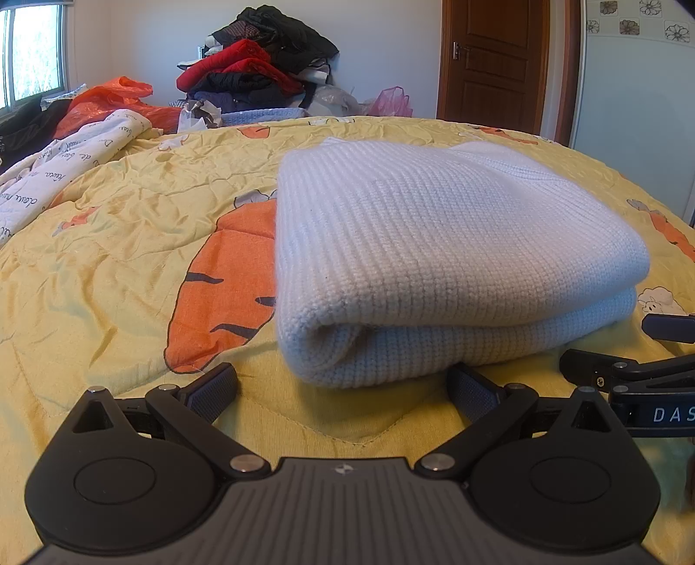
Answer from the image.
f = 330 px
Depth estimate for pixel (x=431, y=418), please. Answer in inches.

5.0 inches

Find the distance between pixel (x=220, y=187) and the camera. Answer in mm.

331 millimetres

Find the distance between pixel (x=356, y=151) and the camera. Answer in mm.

198 millimetres

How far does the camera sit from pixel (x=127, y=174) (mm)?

387 millimetres

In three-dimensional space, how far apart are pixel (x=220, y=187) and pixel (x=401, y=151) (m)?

0.220 metres

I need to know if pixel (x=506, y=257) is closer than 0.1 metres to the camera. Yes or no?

No

